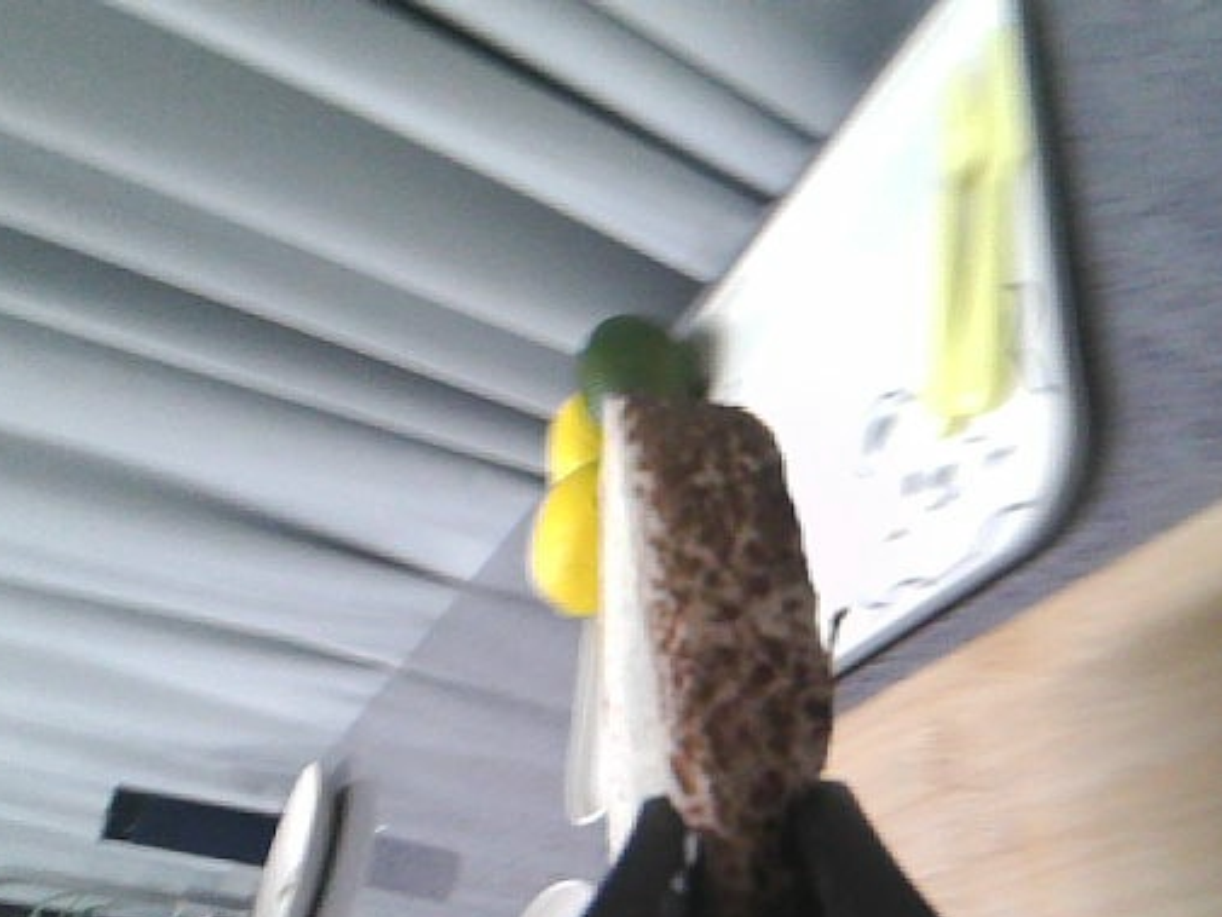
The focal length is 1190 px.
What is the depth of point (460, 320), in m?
0.790
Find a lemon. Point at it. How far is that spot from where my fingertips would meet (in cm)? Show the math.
Where the fingertips would meet: at (766, 880), depth ≈ 11.7 cm
Lemon: at (562, 557), depth ≈ 61.7 cm
Forward = object depth − fingertip depth = 61.7 − 11.7 = 50.0 cm
Right of the fingertips ≈ -9.3 cm
Down from the fingertips ≈ -3.0 cm
Total distance = √(forward² + right² + down²) = √(50.0² + (-9.3)² + (-3.0)²) = 50.9 cm
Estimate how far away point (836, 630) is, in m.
0.437
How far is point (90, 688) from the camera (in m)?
1.315
